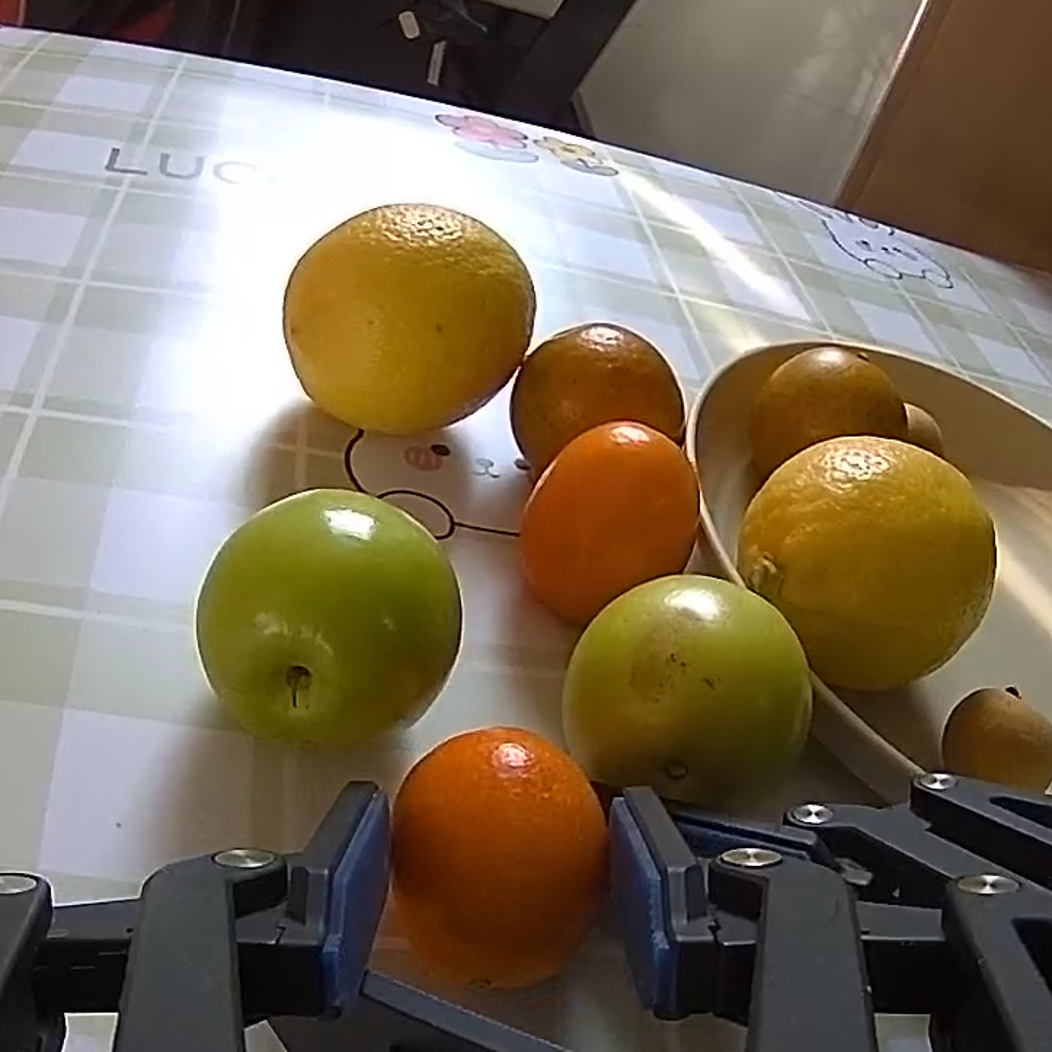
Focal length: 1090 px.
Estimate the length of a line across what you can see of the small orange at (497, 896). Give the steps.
Real span ≈ 3.7 cm
Opposite edges: (493, 990), (505, 727)
Span in the image = √((505 − 493)² + (990 − 727)²) = 263 px
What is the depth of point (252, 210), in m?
0.323
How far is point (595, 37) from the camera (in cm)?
93.4
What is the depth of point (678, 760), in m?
0.174
